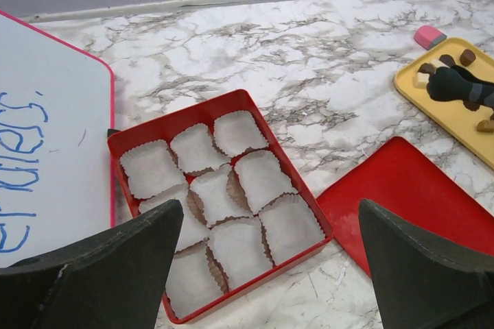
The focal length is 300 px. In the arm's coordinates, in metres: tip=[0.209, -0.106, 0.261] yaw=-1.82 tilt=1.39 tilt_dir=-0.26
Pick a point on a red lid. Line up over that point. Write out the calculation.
Red lid: pixel (397, 179)
Spot straight below the gripper: (263, 275)
Error right in the image: about 0.199 m
Error up in the image: about 0.148 m
Image right, in the arm's axes = (cos(yaw), sin(yaw)) = (cos(-1.82), sin(-1.82)) = (-0.247, -0.969)
Image up, in the arm's axes = (-sin(yaw), cos(yaw)) = (0.969, -0.247)
Move = error right * image right + error up * image up = 0.199 * (-0.247, -0.969) + 0.148 * (0.969, -0.247) = (0.094, -0.229) m
Goal = tip + move = (0.209, -0.106) + (0.094, -0.229) = (0.303, -0.335) m
Length of the move = sqrt(0.094^2 + (-0.229)^2) = 0.248 m
Already lined up (within 0.02 m)? 0.248 >= 0.02, so no
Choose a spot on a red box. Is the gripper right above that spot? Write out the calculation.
Red box: pixel (160, 128)
Spot straight below the gripper: (263, 275)
Error right in the image: about -0.150 m
Error up in the image: about 0.198 m
Image right, in the arm's axes = (cos(yaw), sin(yaw)) = (cos(-1.82), sin(-1.82)) = (-0.247, -0.969)
Image up, in the arm's axes = (-sin(yaw), cos(yaw)) = (0.969, -0.247)
Move = error right * image right + error up * image up = -0.150 * (-0.247, -0.969) + 0.198 * (0.969, -0.247) = (0.229, 0.096) m
Goal = tip + move = (0.209, -0.106) + (0.229, 0.096) = (0.438, -0.010) m
Length of the move = sqrt(0.229^2 + 0.096^2) = 0.248 m
Lined up (within 0.02 m)? 0.248 >= 0.02, so no
